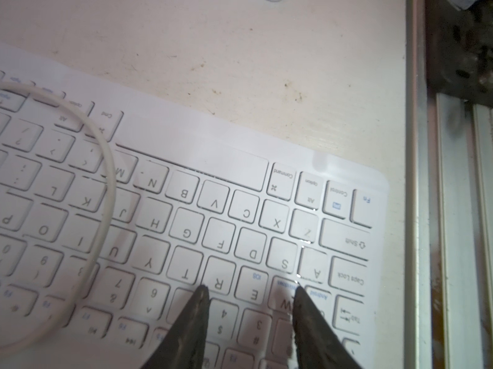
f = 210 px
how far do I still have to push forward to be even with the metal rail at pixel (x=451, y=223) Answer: About 3.9cm
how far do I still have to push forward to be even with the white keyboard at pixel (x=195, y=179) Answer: About 3.7cm
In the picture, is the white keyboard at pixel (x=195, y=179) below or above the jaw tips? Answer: Above
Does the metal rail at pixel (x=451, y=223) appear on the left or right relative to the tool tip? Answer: Right
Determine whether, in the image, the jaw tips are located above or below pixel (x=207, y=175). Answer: Below
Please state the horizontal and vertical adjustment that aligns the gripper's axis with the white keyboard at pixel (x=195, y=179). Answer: Left by 2.9cm and up by 3.9cm
